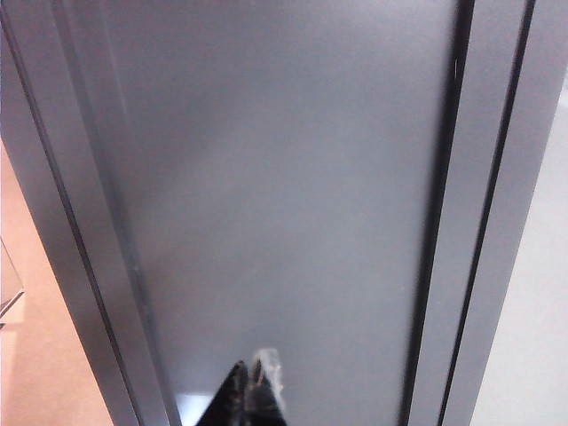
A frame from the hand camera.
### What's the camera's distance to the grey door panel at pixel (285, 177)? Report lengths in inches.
9.8 inches.

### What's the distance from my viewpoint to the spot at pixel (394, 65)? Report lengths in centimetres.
22.2 centimetres.

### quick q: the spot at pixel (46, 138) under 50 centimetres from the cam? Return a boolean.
True

